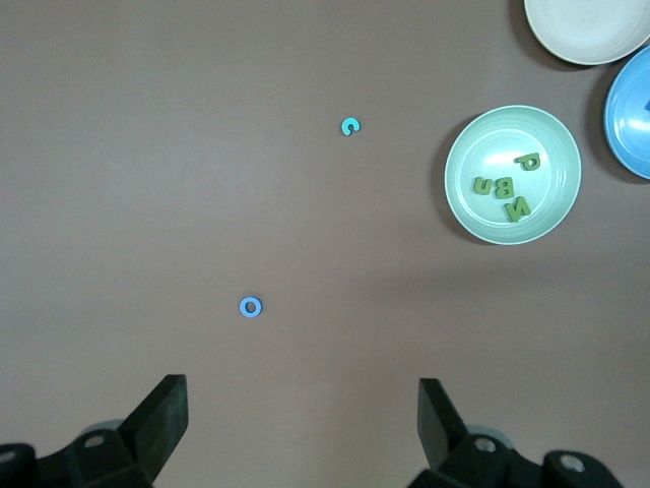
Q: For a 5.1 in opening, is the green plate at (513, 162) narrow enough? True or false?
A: false
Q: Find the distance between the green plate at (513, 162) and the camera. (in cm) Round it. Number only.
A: 58
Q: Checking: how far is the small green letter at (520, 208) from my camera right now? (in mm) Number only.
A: 584
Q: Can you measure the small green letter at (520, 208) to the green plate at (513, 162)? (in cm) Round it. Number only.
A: 7
